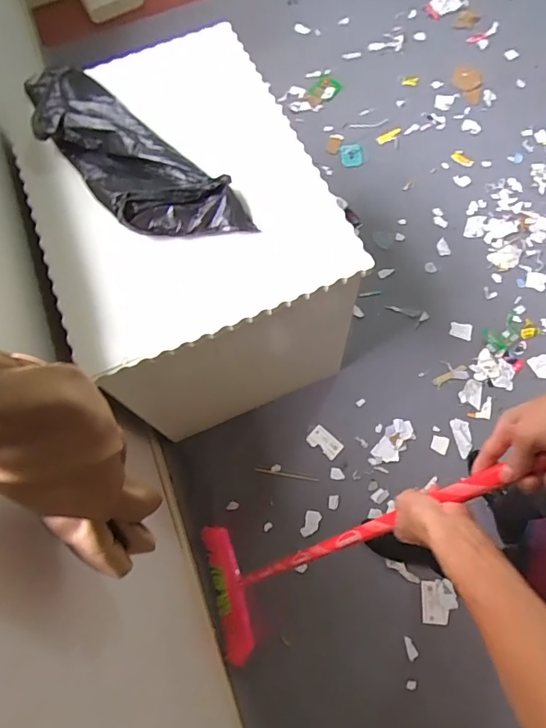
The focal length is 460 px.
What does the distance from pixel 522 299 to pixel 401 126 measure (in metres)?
0.86

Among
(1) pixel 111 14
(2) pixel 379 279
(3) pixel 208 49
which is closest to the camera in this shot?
(3) pixel 208 49

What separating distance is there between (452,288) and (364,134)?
0.75 m

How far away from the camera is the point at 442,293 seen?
1537mm

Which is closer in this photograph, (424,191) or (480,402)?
(480,402)

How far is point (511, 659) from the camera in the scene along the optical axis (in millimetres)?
366

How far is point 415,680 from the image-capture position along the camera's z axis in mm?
1164

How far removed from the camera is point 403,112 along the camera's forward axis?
185.9 cm

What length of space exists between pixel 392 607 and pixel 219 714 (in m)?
0.50

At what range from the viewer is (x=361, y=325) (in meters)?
1.51

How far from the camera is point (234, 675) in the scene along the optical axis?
1.13 meters

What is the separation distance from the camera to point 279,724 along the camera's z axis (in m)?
1.10

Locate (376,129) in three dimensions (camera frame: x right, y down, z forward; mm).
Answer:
(417, -945, 1836)

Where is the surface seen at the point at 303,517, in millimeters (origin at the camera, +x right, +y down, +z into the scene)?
(88, 439, 1304)

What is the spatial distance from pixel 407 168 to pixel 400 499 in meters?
1.55

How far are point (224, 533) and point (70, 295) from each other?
2.426ft

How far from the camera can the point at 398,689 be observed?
1.16 m

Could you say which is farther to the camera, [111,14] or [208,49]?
[111,14]

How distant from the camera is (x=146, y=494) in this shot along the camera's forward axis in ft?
2.00

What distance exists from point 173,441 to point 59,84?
3.108 ft

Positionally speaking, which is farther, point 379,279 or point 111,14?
point 111,14

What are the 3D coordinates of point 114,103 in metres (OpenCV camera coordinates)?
(-0.360, -0.591, 1.036)

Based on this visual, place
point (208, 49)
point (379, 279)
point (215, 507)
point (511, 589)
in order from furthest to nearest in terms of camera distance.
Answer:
point (379, 279), point (215, 507), point (208, 49), point (511, 589)
